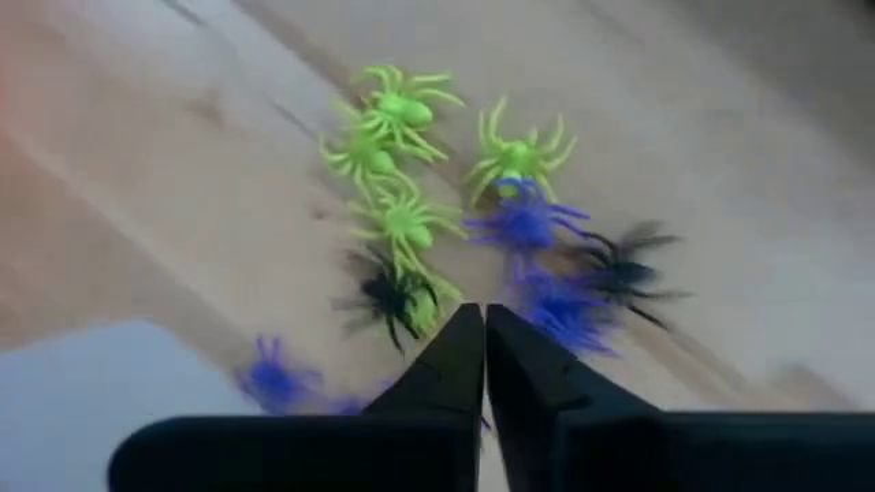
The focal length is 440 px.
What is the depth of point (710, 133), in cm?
11.3
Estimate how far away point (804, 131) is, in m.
0.109
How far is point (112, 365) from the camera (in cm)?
16.6
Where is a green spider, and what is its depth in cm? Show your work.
Position in the image: (399, 115)
Opposite edges: (402, 146), (413, 76)
Size in the image = sqrt((413 - 402)^2 + (146 - 76)^2) = 71 px
Physical size ≈ 1.9 cm
Distance from the camera = focal length * physical size / size in the image = 440 * 1.9 / 71 = 11.8 cm
